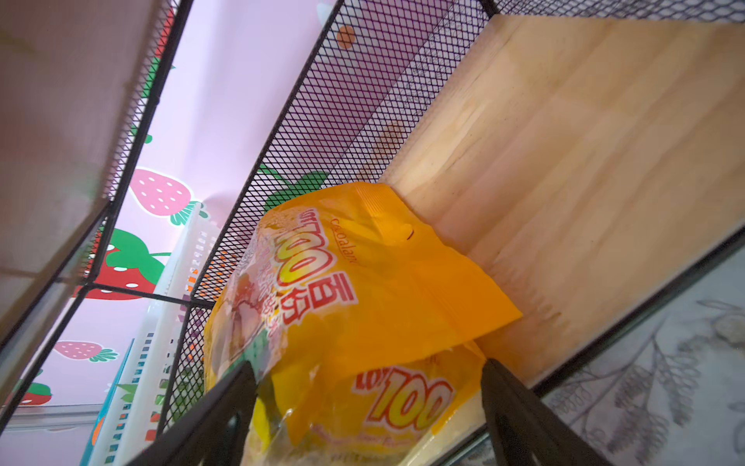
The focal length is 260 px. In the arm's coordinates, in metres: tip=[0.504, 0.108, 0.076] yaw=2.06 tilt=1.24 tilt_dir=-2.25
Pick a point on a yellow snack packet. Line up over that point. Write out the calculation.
Yellow snack packet: at (353, 308)
Spot straight below the gripper: (365, 375)
Error right in the picture ~ 0.006 m, after correcting for the viewing angle (in raw pixels, the point is left of the landing spot)
Error up in the picture ~ 0.020 m
Picture right, in the arm's axes = (cos(yaw), sin(yaw)) = (cos(2.06), sin(2.06)) = (-0.470, 0.883)
Picture up, in the arm's axes = (-sin(yaw), cos(yaw)) = (-0.883, -0.470)
Move = error right * picture right + error up * picture up = 0.006 * (-0.470, 0.883) + 0.020 * (-0.883, -0.470) = (-0.020, -0.004) m
Target = tip + move = (0.504, 0.108) + (-0.020, -0.004) = (0.484, 0.104) m
Length of the move = sqrt((-0.020)**2 + (-0.004)**2) = 0.02040 m
Lined up before moving (within 0.02 m)? 0.02040 >= 0.02, so no
